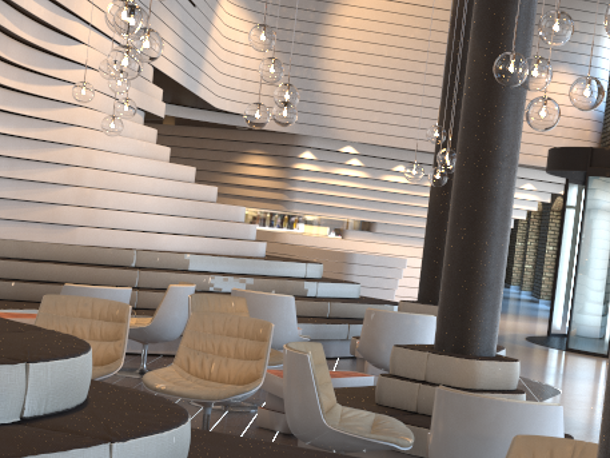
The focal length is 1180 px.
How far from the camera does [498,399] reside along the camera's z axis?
4.77 m

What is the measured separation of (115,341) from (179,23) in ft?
26.5

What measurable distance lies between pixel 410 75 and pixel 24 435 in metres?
16.5

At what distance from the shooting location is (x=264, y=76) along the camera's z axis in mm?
7723

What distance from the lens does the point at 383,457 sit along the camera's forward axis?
21.5 feet

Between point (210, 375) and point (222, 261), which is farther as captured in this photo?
point (222, 261)

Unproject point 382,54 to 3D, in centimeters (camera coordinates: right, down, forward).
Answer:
(127, -284, 1919)

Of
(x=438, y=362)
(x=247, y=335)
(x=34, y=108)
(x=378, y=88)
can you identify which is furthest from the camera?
(x=378, y=88)

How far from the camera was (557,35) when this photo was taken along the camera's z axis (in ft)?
17.7

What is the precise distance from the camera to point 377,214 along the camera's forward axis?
20.3 m

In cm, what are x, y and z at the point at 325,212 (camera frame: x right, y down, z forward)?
(35, -27, 2000)

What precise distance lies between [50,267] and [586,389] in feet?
17.5

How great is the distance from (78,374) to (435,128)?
6.63 metres

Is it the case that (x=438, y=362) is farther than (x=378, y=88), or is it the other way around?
(x=378, y=88)

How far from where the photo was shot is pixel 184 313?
9.48m

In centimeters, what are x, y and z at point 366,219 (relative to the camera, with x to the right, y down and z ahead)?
(107, -16, 2027)

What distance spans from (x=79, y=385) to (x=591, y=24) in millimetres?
17419

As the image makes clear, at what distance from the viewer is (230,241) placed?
41.0 feet

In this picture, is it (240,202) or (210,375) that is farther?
(240,202)

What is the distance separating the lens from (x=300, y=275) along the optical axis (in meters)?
12.8

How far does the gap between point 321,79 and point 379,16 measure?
1.41 m

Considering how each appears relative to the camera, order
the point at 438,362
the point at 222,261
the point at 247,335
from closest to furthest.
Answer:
the point at 438,362 → the point at 247,335 → the point at 222,261

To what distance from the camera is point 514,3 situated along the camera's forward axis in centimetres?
680
